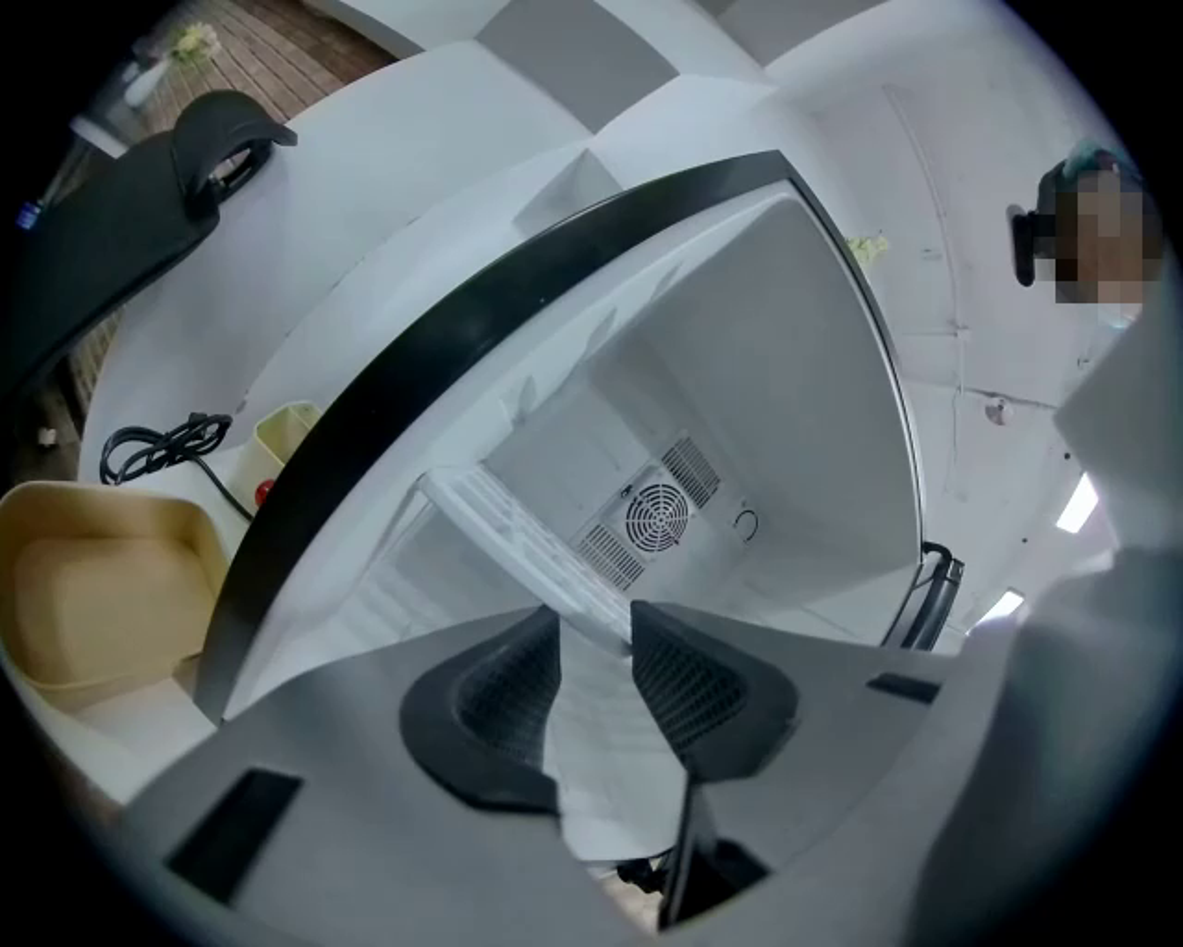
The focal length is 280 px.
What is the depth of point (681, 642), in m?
0.077
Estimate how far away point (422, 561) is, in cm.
25.9
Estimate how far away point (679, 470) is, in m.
0.312
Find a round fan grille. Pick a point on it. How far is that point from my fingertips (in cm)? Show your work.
Where the fingertips would meet: pixel (611, 597), depth ≈ 11.0 cm
Round fan grille: pixel (653, 513), depth ≈ 30.5 cm
Ahead = object depth − fingertip depth = 30.5 − 11.0 = 19.5 cm
Right of the fingertips ≈ 6.1 cm
Down from the fingertips ≈ -0.5 cm
Distance = √(ahead² + right² + down²) = √(19.5² + 6.1² + (-0.5)²) = 20.4 cm
